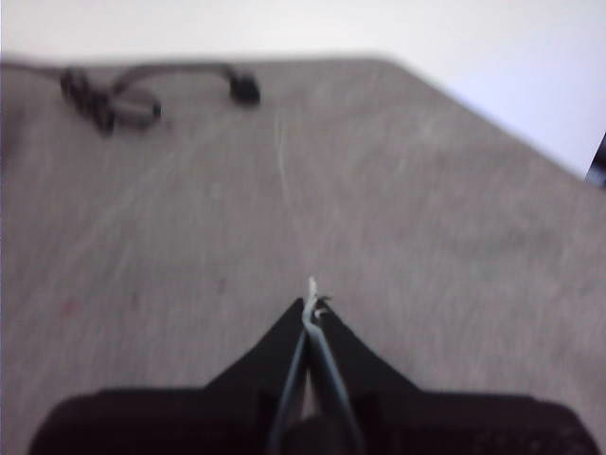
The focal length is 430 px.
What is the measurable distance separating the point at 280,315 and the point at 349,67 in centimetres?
53.7

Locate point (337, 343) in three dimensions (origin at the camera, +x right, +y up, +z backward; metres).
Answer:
(0.006, -0.027, -0.098)

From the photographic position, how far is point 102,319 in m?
0.251

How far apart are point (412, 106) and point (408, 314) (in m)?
0.369

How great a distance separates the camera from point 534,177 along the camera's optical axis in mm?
429

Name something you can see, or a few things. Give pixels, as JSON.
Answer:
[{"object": "cord", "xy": [114, 96]}]

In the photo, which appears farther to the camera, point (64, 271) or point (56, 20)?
point (56, 20)

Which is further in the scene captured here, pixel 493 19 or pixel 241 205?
pixel 493 19

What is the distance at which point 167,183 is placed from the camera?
0.373 metres

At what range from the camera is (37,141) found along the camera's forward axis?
0.417 metres

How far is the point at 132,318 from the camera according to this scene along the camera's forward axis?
25.3cm

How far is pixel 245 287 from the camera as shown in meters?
0.280

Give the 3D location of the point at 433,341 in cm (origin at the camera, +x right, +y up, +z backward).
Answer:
(7.3, -6.9, -25.5)

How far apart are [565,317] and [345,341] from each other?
242 millimetres

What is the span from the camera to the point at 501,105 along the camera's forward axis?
34.55 inches

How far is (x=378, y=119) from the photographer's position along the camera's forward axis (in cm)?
52.0

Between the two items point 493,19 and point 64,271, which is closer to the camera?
point 64,271

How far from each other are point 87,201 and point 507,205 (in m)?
0.357
